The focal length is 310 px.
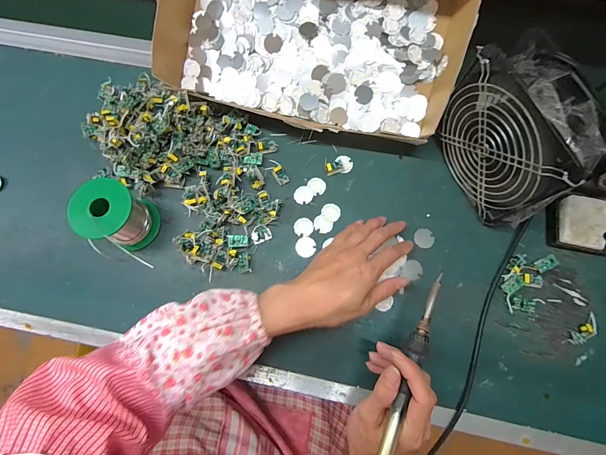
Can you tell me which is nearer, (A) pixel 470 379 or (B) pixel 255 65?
(A) pixel 470 379

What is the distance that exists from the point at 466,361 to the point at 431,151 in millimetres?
262

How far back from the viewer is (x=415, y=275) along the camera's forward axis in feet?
1.240

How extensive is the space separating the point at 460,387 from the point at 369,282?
0.170 meters

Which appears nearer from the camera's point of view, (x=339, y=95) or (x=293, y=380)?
(x=293, y=380)

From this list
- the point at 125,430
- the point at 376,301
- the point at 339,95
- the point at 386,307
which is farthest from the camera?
the point at 339,95

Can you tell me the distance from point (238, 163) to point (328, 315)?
9.01 inches

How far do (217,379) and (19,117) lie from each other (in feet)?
1.570

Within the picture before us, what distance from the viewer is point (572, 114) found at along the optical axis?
26.3 cm

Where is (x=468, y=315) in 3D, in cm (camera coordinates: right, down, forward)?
(19.7, 10.4, 36.6)

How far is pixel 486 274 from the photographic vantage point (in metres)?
0.375

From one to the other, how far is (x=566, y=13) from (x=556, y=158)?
0.362m

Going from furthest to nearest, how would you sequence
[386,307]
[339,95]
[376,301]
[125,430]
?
[339,95], [386,307], [376,301], [125,430]

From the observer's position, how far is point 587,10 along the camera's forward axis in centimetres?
44.4

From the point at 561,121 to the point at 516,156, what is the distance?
47 mm

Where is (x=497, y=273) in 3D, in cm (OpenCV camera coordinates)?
(23.5, 5.6, 37.2)

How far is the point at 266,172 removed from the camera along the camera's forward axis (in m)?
0.410

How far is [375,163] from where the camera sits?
416mm

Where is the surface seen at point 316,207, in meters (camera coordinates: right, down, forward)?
(0.018, -0.027, 0.402)

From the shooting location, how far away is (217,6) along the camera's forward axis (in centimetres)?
42.3

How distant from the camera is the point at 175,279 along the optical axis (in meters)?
0.399

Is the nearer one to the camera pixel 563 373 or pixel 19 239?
pixel 563 373

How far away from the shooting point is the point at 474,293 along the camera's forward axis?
1.216ft
